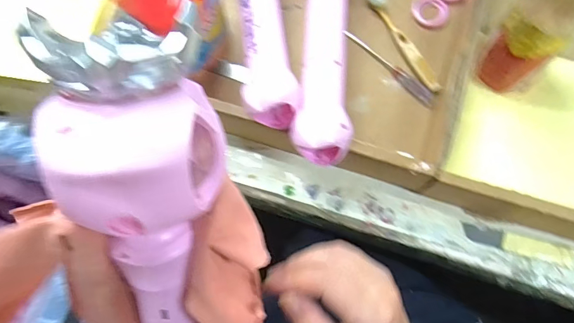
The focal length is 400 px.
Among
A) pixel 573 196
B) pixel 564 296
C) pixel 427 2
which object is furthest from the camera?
pixel 427 2

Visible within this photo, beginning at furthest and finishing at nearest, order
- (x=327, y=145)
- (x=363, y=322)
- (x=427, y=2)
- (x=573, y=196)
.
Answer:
(x=427, y=2) > (x=573, y=196) > (x=327, y=145) > (x=363, y=322)

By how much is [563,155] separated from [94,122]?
0.457 meters

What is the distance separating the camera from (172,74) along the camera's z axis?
19.0 centimetres

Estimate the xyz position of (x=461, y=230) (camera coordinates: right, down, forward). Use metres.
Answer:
(0.176, 0.070, 0.399)

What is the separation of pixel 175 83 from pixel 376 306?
0.173 meters

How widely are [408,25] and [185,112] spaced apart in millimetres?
363

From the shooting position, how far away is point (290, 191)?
41.3 centimetres

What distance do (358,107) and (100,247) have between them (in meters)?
0.312

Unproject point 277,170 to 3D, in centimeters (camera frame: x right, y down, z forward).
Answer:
(-1.0, 1.0, 41.9)

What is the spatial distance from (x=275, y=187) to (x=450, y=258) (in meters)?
0.187

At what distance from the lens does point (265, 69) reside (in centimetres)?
35.0

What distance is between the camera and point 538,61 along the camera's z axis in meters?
0.377

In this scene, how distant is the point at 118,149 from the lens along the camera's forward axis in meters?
0.162

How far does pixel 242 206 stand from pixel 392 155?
6.95 inches

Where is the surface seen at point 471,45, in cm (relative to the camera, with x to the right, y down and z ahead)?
(18.0, -11.2, 40.1)

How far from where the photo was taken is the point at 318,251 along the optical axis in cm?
26.5

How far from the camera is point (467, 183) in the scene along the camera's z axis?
1.162 feet

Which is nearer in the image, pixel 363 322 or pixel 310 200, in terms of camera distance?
pixel 363 322

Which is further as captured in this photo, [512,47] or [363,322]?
[512,47]

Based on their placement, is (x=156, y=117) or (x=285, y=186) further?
(x=285, y=186)

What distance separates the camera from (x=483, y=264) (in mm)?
389

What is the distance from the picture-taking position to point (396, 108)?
0.438 meters
